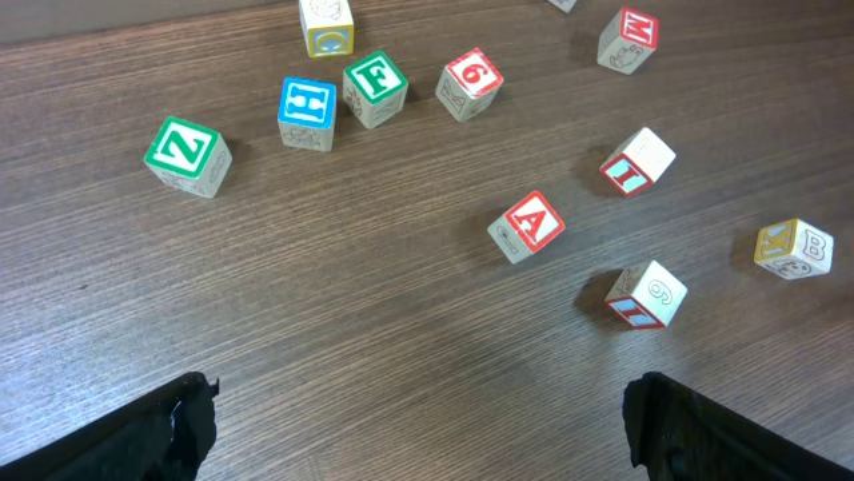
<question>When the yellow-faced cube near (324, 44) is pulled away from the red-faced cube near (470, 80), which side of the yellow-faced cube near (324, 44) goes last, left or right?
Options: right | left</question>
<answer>right</answer>
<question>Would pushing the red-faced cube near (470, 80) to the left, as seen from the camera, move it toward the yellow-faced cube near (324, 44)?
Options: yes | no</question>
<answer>yes</answer>
